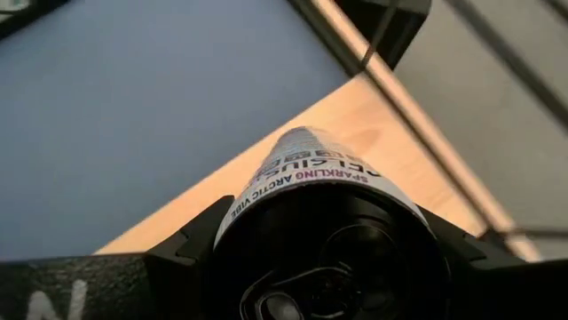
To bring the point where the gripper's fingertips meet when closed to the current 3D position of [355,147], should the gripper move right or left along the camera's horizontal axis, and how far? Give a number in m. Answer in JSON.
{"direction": "right", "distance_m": 0.057}

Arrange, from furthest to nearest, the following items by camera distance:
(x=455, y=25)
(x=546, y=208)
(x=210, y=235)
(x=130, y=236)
(x=455, y=25) > (x=546, y=208) > (x=130, y=236) > (x=210, y=235)

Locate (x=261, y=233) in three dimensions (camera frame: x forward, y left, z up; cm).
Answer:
(6.2, 0.6, -1.6)

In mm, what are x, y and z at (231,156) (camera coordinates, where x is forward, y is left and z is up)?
(341, 67, 7)

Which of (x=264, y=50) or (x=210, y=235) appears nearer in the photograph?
(x=210, y=235)

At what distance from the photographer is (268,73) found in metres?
0.363

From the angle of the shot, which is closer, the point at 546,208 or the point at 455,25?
the point at 546,208

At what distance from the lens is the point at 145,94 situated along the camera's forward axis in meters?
0.362

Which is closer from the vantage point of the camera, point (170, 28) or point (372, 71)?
point (372, 71)

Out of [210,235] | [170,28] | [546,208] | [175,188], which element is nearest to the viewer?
[210,235]

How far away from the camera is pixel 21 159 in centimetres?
34.9

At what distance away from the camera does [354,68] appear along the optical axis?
345 mm

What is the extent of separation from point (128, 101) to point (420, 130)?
34.7cm

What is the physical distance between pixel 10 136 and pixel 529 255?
0.596 metres

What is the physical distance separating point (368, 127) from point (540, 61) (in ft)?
4.124

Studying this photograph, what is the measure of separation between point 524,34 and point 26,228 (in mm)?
1591

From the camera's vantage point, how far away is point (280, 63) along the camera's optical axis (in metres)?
0.365

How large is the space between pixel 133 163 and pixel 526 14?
1.528m

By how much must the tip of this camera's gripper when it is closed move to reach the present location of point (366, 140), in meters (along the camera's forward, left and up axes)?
(0.178, -0.068, 0.040)

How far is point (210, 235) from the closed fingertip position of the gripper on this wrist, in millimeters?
48

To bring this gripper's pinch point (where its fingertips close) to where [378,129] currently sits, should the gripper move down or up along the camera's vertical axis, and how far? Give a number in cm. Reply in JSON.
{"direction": "up", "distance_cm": 5.1}

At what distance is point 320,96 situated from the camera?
1.156 feet

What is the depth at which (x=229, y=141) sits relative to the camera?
34.5 centimetres

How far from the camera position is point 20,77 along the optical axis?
0.372 metres

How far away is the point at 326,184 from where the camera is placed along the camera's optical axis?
0.062 m

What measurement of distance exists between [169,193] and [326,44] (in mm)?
267

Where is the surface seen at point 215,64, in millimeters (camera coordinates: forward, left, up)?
(368, 93, 125)
